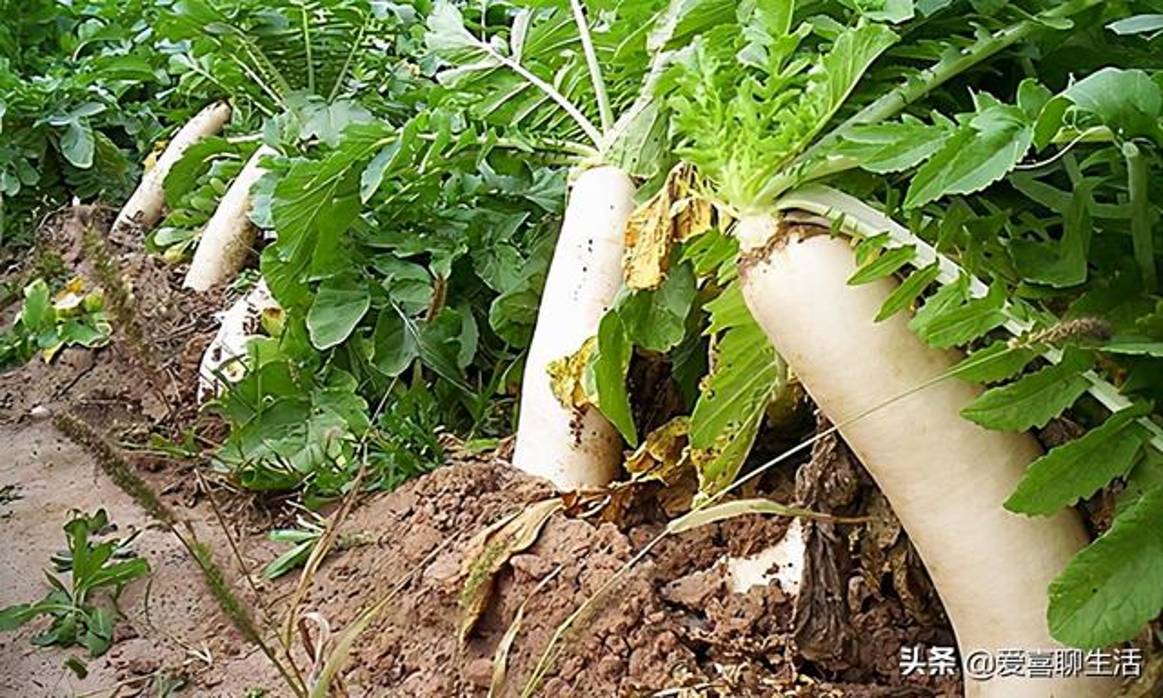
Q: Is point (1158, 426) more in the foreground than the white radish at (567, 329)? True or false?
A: True
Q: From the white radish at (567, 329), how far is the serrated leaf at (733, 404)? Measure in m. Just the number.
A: 0.18
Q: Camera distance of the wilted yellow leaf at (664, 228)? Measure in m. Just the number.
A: 1.29
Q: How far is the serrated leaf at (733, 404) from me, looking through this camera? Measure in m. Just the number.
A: 1.25
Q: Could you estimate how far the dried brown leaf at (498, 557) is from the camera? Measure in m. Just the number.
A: 1.25
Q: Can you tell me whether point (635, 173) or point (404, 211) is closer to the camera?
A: point (635, 173)
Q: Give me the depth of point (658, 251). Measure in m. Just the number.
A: 1.29
